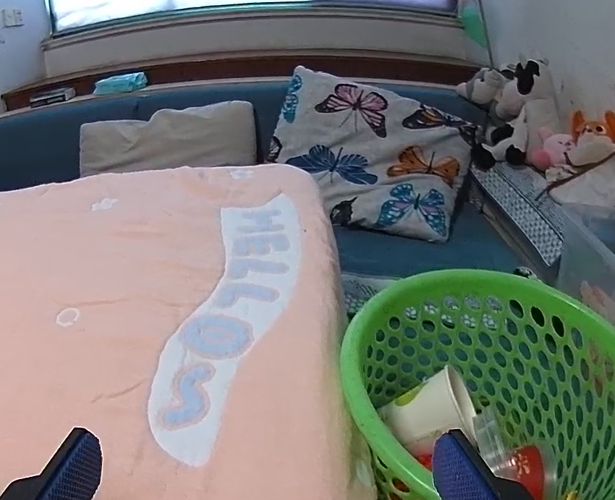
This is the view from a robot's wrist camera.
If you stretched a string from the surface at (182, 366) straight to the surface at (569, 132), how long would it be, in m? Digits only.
1.236
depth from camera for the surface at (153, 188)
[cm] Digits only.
64.8
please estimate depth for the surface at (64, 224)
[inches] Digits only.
21.5
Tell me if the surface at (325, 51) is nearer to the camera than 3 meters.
yes
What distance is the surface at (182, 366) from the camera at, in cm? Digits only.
31.4
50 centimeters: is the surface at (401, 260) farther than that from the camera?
yes
